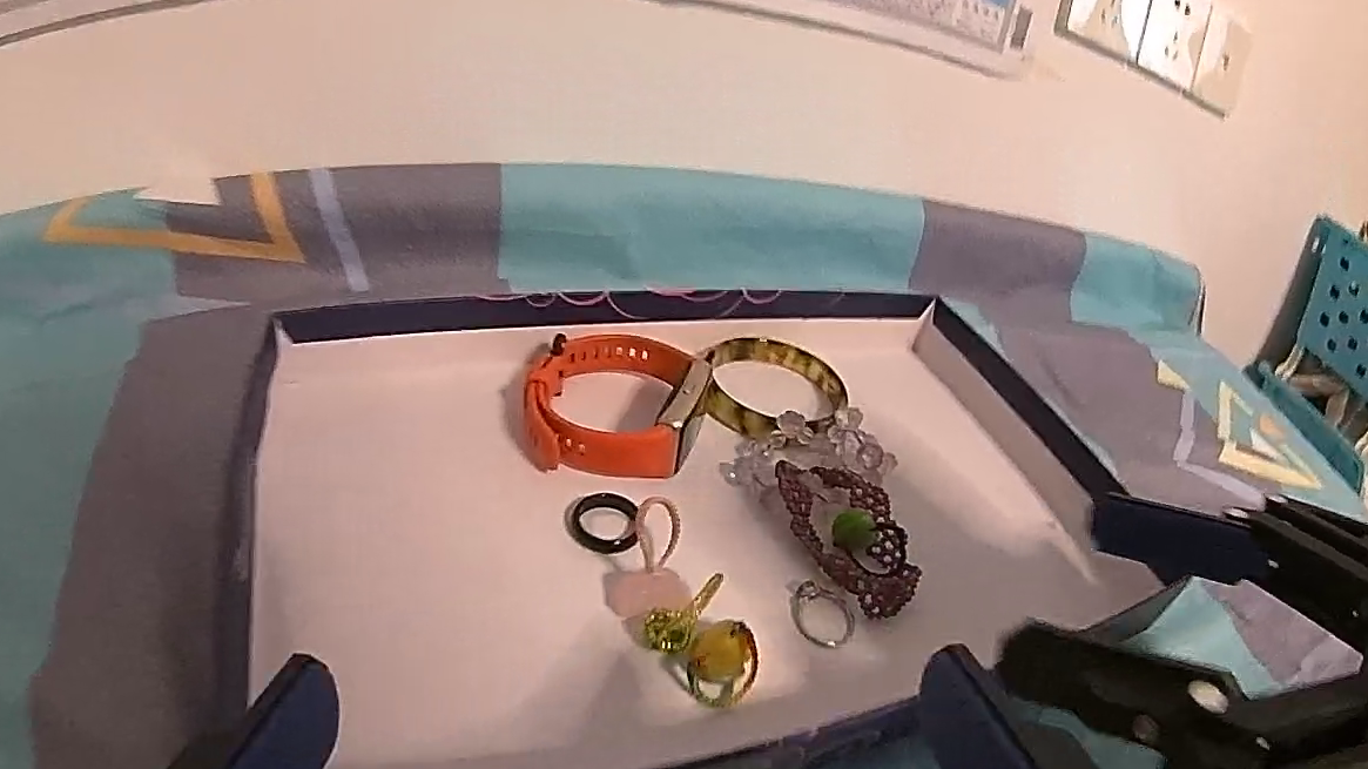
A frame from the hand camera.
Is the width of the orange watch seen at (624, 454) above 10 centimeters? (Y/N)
N
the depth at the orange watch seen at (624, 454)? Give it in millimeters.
240 millimeters
